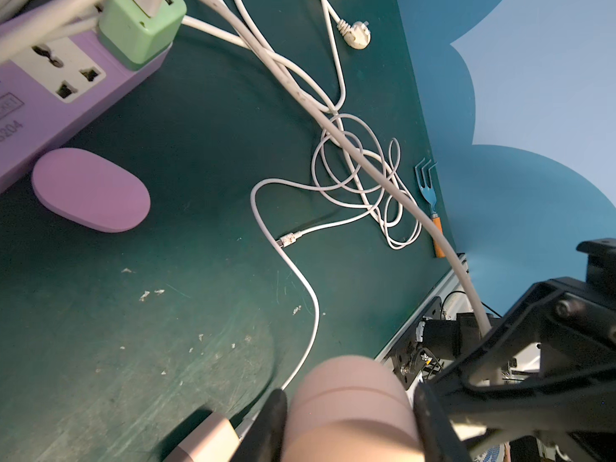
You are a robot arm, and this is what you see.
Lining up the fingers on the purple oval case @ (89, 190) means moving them 6.3 inches left and 1.2 inches up.
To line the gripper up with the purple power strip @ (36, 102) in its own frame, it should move 6.8 inches left and 3.1 inches up.
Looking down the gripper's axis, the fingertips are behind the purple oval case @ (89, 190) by 4.2 inches.
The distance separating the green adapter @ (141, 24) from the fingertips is 8.6 inches.
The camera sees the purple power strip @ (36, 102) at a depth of 6.2 inches.
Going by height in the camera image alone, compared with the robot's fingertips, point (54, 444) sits lower.
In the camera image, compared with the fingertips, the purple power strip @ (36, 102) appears higher.
